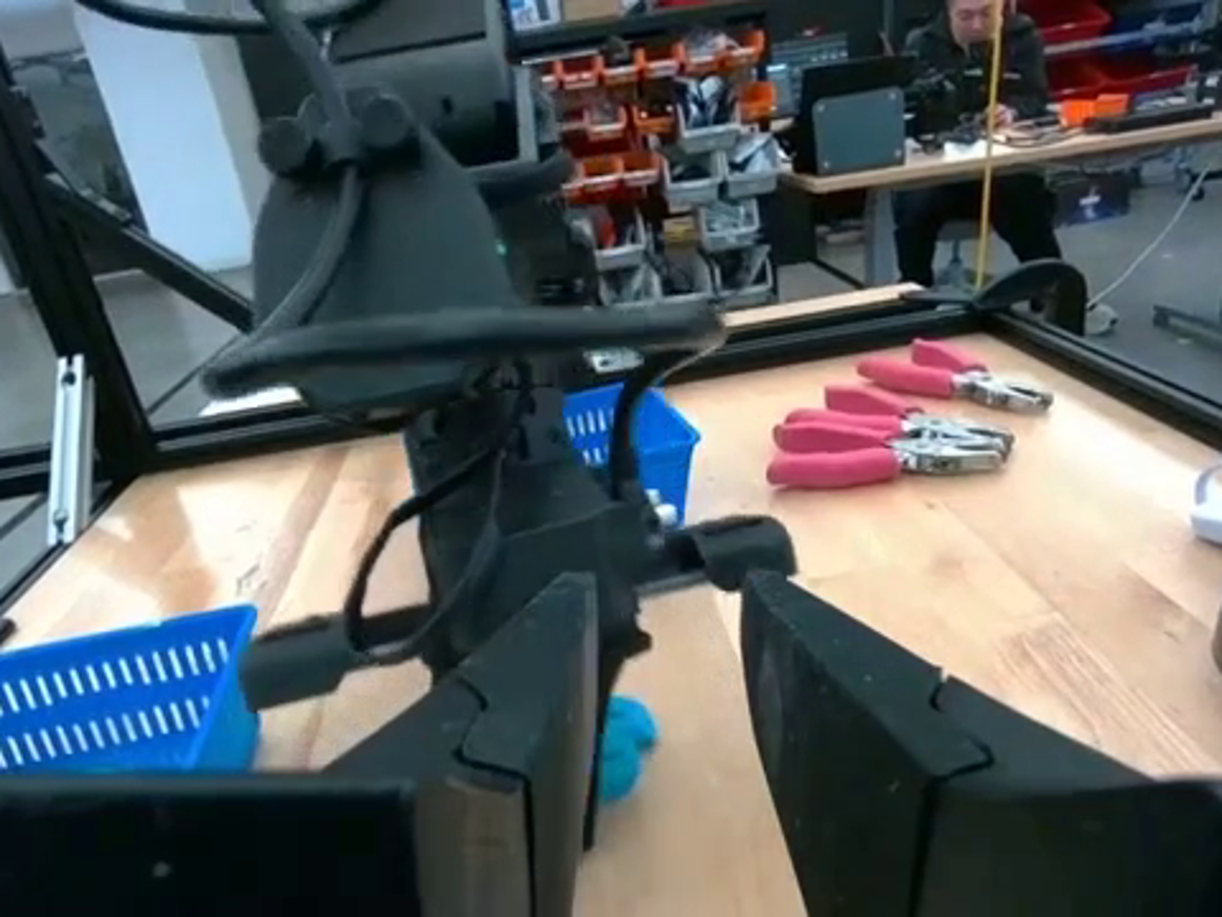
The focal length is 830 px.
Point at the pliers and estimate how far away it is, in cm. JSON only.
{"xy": [943, 373], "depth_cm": 58.1}
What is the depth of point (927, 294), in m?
0.73
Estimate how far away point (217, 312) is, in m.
0.64
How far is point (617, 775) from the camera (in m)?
0.29
